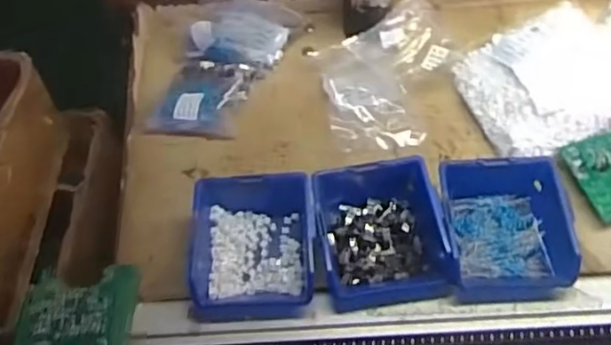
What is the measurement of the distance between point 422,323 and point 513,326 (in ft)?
0.283

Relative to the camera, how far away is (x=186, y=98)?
755 millimetres

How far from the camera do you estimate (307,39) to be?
2.730 feet

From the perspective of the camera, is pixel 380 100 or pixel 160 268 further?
pixel 380 100

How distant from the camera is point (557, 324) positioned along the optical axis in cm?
59.7

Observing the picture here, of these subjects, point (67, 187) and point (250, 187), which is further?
point (67, 187)

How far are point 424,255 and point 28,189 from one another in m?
0.455

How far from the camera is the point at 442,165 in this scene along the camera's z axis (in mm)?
649

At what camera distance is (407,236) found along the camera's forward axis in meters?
0.661

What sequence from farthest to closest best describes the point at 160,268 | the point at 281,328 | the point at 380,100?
1. the point at 380,100
2. the point at 160,268
3. the point at 281,328

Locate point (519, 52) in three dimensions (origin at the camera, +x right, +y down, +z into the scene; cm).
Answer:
(25.2, -14.0, 74.0)

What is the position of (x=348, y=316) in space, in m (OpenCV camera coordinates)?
(0.042, 0.140, 0.614)

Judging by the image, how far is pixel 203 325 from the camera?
621mm

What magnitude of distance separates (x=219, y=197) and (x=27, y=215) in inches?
9.41

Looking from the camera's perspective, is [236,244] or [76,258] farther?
[76,258]

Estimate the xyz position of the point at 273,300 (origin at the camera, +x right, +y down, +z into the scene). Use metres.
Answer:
(-0.032, 0.125, 0.618)

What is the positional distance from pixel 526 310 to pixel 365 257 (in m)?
0.163

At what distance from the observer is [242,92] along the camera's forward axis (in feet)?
2.546

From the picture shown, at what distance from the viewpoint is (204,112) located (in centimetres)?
74.6

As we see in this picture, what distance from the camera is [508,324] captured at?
601 mm

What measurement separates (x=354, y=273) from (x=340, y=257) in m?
0.022

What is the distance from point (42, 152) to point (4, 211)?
0.366 feet

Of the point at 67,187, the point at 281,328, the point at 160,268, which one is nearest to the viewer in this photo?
the point at 281,328
